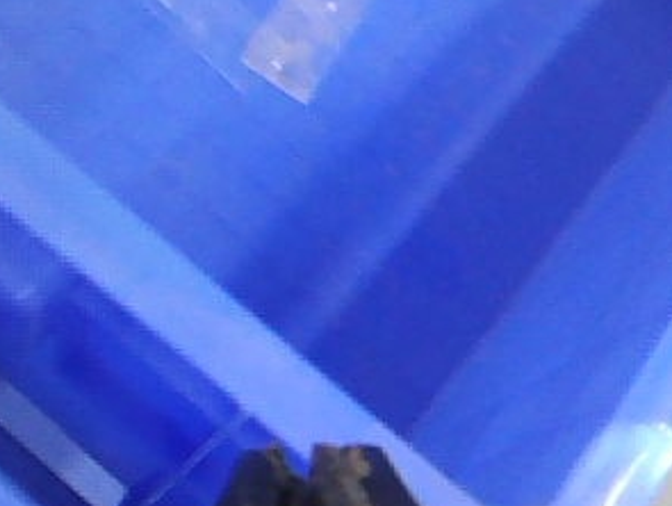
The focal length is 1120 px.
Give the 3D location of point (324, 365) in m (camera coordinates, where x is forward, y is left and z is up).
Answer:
(0.380, 0.004, -0.038)

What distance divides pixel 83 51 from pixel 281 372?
22.9 centimetres

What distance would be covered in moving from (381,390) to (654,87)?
191 mm

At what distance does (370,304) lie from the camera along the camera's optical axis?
0.396 m

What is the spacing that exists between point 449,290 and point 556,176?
0.237ft

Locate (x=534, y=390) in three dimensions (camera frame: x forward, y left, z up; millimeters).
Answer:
(284, -50, -35)

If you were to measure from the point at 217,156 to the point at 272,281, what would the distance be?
50 mm

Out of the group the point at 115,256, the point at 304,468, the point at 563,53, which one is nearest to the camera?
the point at 304,468

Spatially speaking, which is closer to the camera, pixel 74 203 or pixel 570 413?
pixel 74 203

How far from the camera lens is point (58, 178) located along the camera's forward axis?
0.198 m

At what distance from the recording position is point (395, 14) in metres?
0.454

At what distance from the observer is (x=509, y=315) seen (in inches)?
15.82

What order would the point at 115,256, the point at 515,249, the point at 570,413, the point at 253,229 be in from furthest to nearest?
the point at 515,249 → the point at 253,229 → the point at 570,413 → the point at 115,256

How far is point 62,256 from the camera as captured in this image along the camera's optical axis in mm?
194

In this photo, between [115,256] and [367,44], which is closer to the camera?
[115,256]

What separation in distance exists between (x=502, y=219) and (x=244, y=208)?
0.331ft

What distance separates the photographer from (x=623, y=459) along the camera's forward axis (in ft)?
0.709

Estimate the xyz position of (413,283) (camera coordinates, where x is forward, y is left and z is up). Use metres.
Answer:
(0.405, -0.028, -0.011)

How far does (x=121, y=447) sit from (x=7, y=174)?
109 millimetres

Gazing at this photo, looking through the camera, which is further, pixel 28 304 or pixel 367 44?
pixel 367 44

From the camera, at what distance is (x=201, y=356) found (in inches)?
7.68

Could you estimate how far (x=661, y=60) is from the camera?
19.13 inches

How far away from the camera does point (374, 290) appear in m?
0.399
